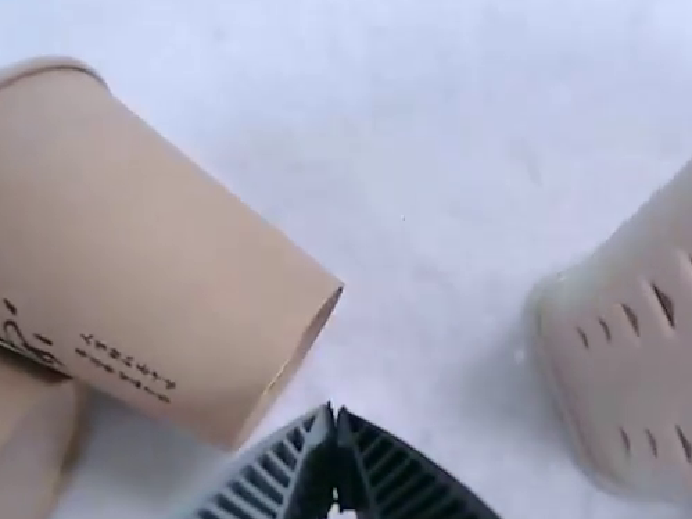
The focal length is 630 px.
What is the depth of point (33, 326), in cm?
13.8
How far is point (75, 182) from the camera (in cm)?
13.3
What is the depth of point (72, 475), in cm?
18.5
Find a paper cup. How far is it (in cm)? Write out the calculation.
Position in the image: (89, 249)
Endpoints: (33, 357), (181, 153)
Size in the image = √((181 - 33)² + (357 - 153)²) = 252 px
Actual size ≈ 5.8 cm
Depth = focal length × actual size / size in the image = 630 × 5.8 / 252 = 14.5 cm
